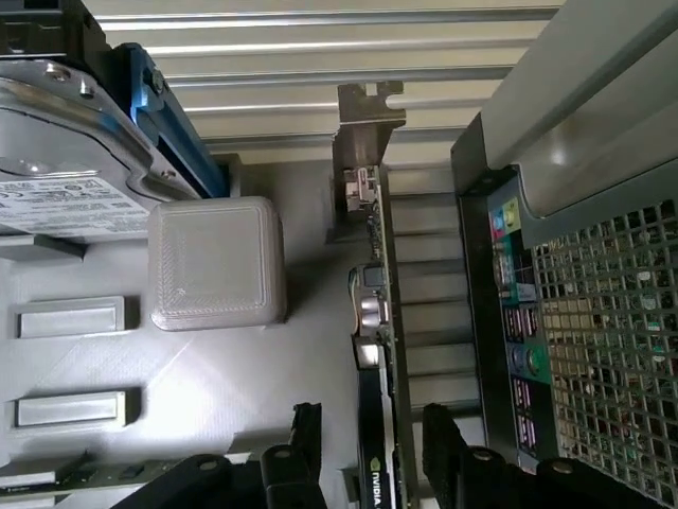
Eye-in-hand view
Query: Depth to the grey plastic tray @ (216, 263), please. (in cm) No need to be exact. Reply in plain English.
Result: The grey plastic tray @ (216, 263) has a depth from the camera of 9 centimetres.
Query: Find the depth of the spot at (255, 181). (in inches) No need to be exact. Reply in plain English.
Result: Along the camera's viewing axis, the spot at (255, 181) is 9 inches out.
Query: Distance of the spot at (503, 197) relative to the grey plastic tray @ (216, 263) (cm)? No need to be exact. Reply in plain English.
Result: As the crow flies, the grey plastic tray @ (216, 263) to the spot at (503, 197) is 17 centimetres.
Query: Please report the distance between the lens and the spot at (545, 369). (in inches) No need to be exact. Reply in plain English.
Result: The estimated depth of the spot at (545, 369) from the camera is 7 inches.
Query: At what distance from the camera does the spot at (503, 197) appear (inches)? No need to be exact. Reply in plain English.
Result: The spot at (503, 197) appears at a camera distance of 8 inches.
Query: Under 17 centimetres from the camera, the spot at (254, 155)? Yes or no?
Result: no
